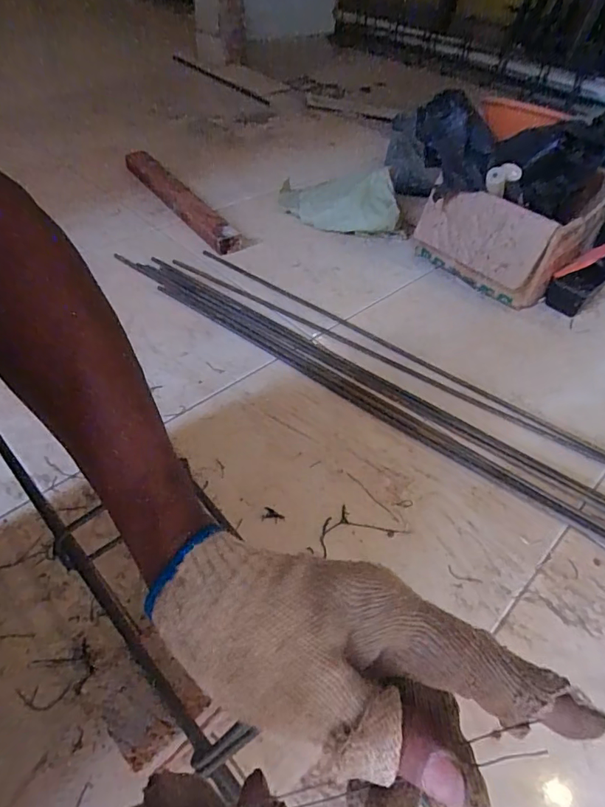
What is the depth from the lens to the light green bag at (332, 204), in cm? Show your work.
Edge pixels: (281, 208), (395, 193)
True size across the view ≈ 27.8 cm
Apparent size = √((395 − 281)² + (208 − 193)²) = 115 px
Focal length ≈ 480 px
Depth = focal length × true size / apparent size = 480 × 27.8 / 115 = 116.0 cm
